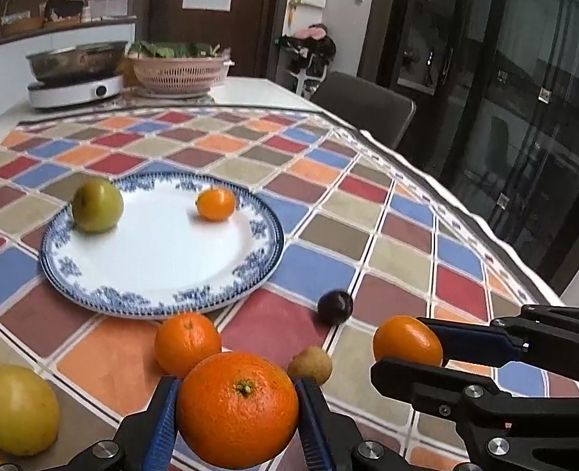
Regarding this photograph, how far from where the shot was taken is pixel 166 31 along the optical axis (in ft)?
6.339

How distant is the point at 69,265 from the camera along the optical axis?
0.230 metres

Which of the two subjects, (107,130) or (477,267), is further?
(107,130)

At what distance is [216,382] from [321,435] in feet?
0.110

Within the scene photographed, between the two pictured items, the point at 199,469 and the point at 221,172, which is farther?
the point at 221,172

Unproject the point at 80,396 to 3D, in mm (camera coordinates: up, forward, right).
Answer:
(-90, 157, -121)

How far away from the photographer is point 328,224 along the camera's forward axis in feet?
1.225

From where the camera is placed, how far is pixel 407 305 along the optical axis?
0.950 feet

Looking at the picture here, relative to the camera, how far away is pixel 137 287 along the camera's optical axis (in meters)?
0.232

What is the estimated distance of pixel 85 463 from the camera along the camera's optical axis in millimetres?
55

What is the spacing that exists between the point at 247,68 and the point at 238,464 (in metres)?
2.602

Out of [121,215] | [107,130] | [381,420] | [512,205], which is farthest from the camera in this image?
[512,205]

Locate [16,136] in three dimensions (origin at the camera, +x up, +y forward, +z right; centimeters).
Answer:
(21.9, 48.6, -49.8)

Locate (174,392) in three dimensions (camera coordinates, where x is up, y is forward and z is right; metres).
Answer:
(-0.048, 0.095, -0.035)

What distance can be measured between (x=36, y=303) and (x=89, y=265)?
54 mm

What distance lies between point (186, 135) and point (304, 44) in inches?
71.95

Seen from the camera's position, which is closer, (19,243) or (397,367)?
(397,367)

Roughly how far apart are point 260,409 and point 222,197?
10.04 inches

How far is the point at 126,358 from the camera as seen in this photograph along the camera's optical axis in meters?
0.188

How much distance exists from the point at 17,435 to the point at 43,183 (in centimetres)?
34.7

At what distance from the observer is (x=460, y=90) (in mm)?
1410

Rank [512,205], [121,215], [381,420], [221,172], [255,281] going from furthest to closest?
1. [512,205]
2. [221,172]
3. [121,215]
4. [255,281]
5. [381,420]

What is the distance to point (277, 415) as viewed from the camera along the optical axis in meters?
0.090
